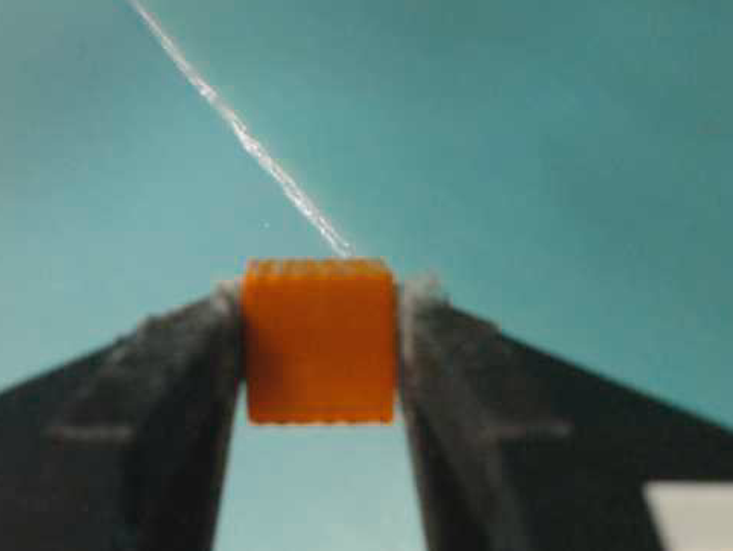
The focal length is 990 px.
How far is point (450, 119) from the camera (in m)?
0.368
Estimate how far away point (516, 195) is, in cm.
36.5
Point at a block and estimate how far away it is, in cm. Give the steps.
Location: (318, 340)
Edges: (319, 261), (319, 425)
Apparent span = 425 − 261 = 164 px
Physical span ≈ 2.6 cm
Distance from the camera = focal length × physical span ÷ apparent span = 990 × 2.6 ÷ 164 = 15.7 cm
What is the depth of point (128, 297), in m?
0.357
